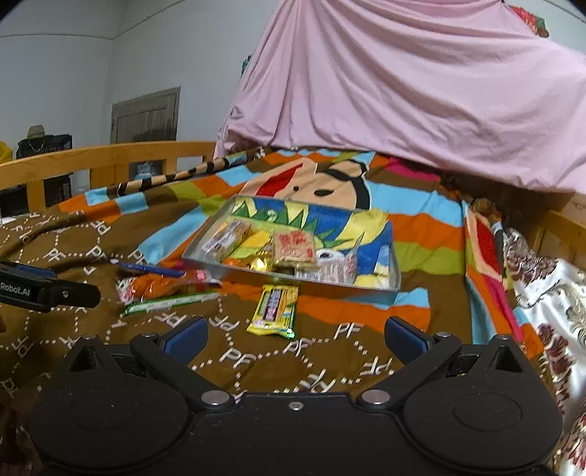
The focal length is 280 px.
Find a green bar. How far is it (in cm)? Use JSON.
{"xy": [172, 302], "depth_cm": 33.0}
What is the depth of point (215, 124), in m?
1.330
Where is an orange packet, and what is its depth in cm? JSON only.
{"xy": [154, 284], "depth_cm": 33.5}
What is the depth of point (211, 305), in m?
0.343
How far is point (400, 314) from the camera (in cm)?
34.9
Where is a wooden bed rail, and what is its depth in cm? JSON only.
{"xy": [110, 157], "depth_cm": 56.8}
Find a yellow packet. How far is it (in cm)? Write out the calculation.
Location: (273, 311)
Edge pixels: (256, 309), (294, 312)
Size in the image = sqrt((294 - 256)^2 + (312 - 309)^2) = 38 px
Real size ≈ 5.1 cm
Distance from the camera = focal length * real size / size in the image = 280 * 5.1 / 38 = 37.6 cm
